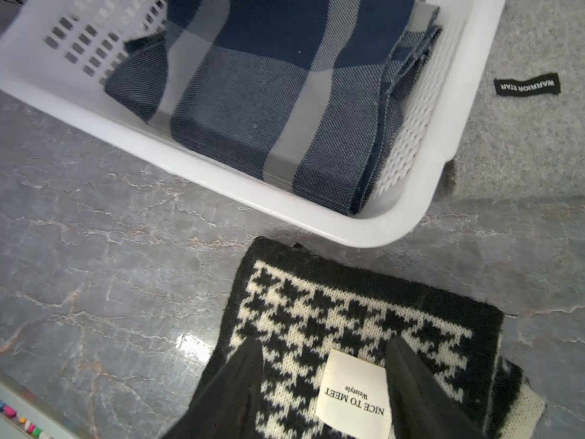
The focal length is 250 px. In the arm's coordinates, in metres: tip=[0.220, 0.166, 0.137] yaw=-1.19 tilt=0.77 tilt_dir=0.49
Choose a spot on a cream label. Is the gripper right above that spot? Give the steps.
Cream label: at (355, 392)
Spot straight below the gripper: (338, 332)
Gap right in the image ~ 0.010 m
Gap up in the image ~ -0.035 m
Image right, in the arm's axes = (cos(yaw), sin(yaw)) = (cos(-1.19), sin(-1.19)) = (0.372, -0.928)
Image up, in the arm's axes = (-sin(yaw), cos(yaw)) = (0.928, 0.372)
Move = gap right * image right + gap up * image up = 0.010 * (0.372, -0.928) + (-0.035) * (0.928, 0.372) = (-0.029, -0.022) m
New position = tip + move = (0.220, 0.166) + (-0.029, -0.022) = (0.191, 0.144) m
Length of the move = sqrt((-0.029)**2 + (-0.022)**2) = 0.036 m
Lined up (within 0.02 m)? 0.036 >= 0.02, so no
